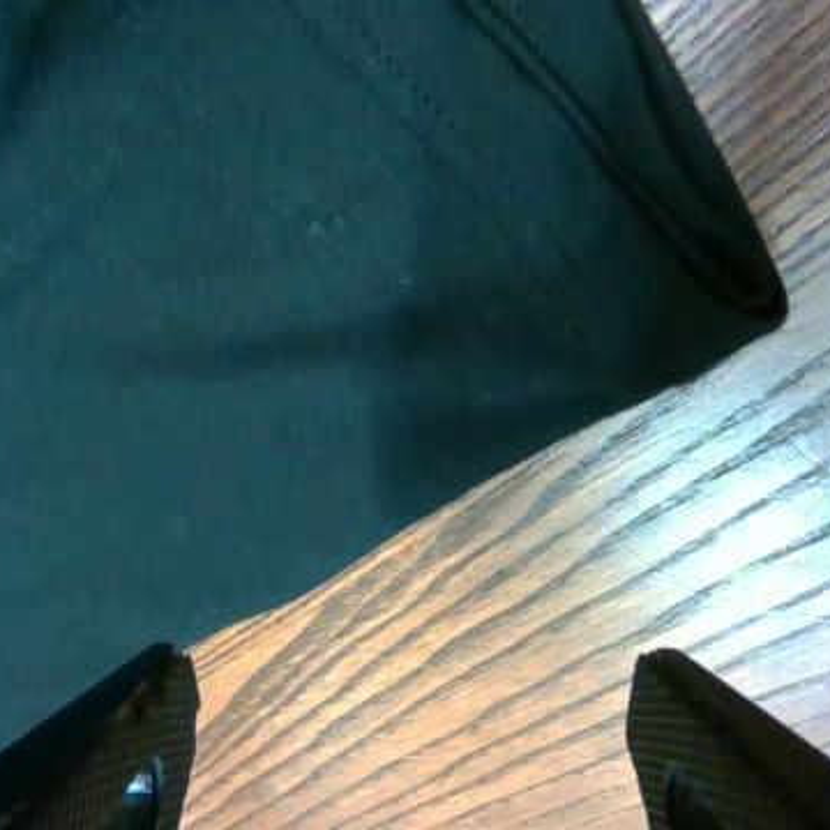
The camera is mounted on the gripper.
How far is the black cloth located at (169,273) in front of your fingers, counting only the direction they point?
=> about 0.068 m
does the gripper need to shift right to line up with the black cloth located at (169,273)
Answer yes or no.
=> no
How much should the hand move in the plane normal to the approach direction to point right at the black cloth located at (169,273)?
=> left 0.046 m, up 0.036 m
